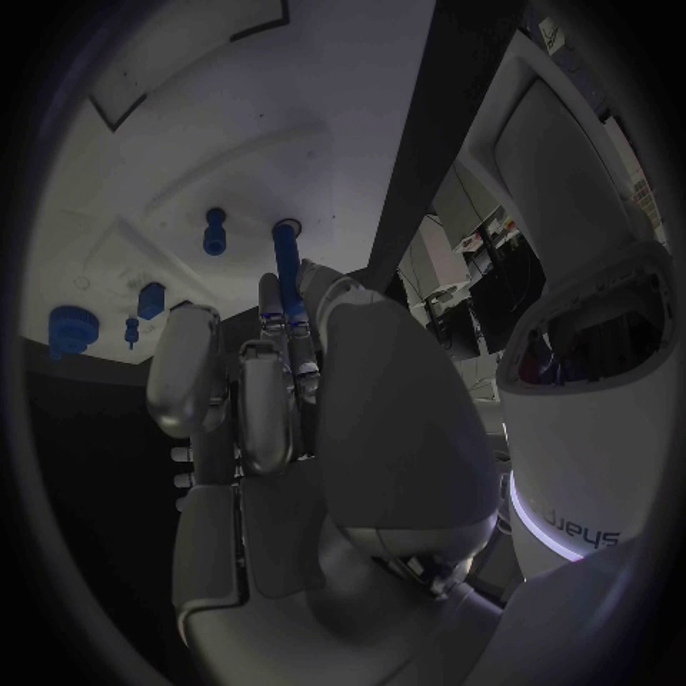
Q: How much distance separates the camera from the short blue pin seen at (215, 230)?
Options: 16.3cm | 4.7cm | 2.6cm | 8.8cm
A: 8.8cm
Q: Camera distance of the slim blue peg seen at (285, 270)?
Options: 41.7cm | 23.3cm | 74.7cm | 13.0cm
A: 13.0cm
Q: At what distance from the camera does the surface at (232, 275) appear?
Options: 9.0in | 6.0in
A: 6.0in
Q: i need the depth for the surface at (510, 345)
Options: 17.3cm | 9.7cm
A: 17.3cm
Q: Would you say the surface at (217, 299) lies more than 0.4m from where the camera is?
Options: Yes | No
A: No
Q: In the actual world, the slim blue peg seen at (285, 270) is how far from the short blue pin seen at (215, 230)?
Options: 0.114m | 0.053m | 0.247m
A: 0.053m
